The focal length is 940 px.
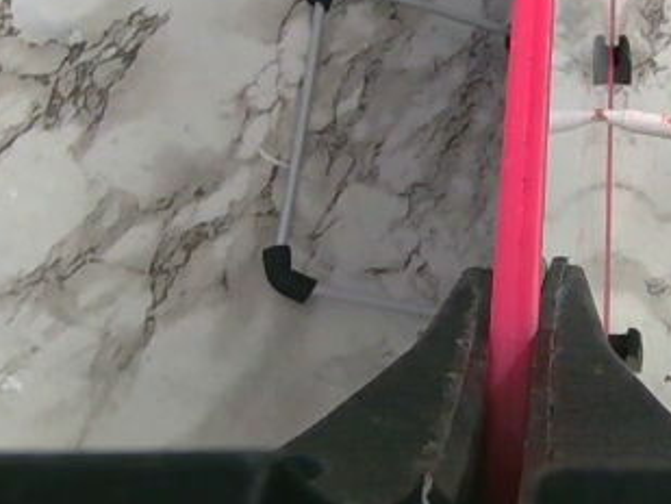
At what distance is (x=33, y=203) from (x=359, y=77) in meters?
0.145

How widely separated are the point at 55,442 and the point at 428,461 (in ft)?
0.932

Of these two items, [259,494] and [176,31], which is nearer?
[259,494]

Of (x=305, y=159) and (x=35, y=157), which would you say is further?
(x=305, y=159)

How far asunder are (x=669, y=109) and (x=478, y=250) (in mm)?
167

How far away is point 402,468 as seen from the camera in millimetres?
76

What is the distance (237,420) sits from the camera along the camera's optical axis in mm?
363

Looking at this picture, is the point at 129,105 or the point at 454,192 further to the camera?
the point at 454,192

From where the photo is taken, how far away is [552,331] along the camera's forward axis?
109 mm

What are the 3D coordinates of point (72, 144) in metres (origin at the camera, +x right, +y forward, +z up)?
(-0.093, 0.371, 0.040)

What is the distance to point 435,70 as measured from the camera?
17.54 inches

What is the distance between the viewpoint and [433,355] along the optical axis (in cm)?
10.4

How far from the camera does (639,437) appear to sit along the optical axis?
7.9 cm

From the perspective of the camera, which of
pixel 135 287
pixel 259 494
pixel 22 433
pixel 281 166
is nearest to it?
pixel 259 494

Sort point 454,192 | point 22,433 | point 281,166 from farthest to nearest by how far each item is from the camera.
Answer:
point 454,192 > point 281,166 > point 22,433

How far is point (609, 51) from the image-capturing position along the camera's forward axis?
1.607 feet

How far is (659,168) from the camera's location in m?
0.485

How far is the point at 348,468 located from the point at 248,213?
1.040 feet

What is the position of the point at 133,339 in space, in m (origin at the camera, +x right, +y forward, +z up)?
(-0.067, 0.358, -0.030)

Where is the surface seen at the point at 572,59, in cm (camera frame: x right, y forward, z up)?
(12.3, 47.8, 10.1)

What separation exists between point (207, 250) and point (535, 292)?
269 millimetres

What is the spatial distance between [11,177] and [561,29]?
0.273 metres

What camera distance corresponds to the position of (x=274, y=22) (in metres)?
0.420
